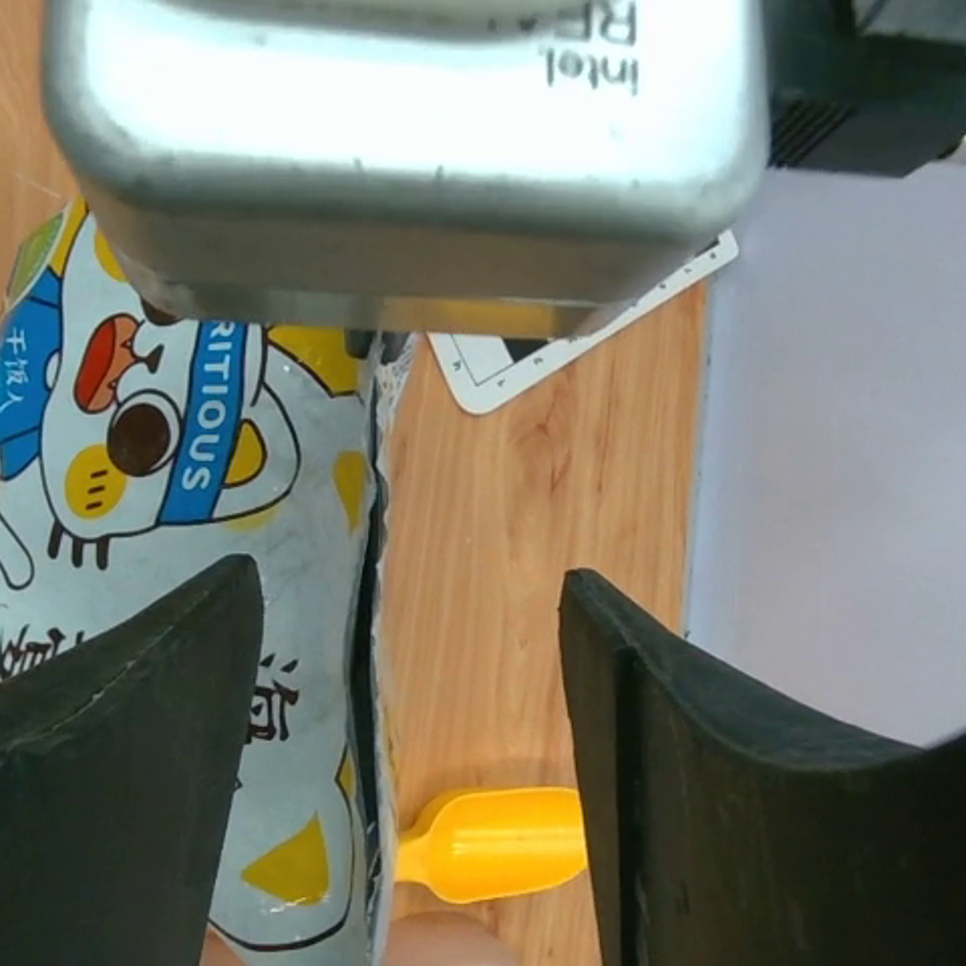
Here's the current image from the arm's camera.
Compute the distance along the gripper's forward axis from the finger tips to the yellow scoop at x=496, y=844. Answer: The yellow scoop at x=496, y=844 is 3in ahead.
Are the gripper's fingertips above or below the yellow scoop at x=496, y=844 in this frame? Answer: The gripper's fingertips appear above the yellow scoop at x=496, y=844 in the frame.
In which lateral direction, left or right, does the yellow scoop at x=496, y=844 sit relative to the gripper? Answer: Pretty sure it's right.
